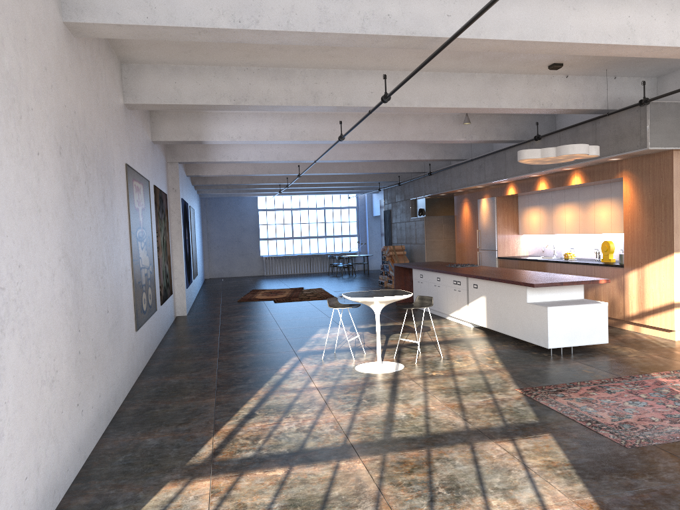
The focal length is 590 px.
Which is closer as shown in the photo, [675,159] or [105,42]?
[105,42]

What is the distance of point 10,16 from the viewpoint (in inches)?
136

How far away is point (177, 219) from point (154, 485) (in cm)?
990

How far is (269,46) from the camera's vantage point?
697 cm

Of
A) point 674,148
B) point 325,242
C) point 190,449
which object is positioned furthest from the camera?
point 325,242

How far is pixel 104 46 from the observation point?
6339 millimetres

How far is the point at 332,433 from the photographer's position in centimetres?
505

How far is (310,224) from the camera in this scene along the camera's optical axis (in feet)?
89.1

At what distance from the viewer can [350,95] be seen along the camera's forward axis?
811 cm

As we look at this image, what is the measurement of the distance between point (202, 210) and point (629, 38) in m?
22.1

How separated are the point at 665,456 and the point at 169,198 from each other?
11.3 meters

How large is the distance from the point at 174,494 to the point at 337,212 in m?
23.8

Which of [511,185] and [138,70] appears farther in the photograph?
[511,185]

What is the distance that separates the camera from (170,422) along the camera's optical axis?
18.2 feet

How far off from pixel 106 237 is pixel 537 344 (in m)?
5.52

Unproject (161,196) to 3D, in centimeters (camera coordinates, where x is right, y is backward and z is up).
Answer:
(-392, -1129, 136)

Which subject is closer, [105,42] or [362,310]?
[105,42]

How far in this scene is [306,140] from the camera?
10897 millimetres

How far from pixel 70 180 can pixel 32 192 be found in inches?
38.7

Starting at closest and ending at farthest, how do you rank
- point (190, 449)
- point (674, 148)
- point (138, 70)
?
point (190, 449), point (138, 70), point (674, 148)

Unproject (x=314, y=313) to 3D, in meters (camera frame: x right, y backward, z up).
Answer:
(-1.12, -12.98, -1.00)

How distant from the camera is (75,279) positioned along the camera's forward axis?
15.1 feet

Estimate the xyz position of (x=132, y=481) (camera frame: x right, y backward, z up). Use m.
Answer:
(-1.66, -4.21, -1.53)
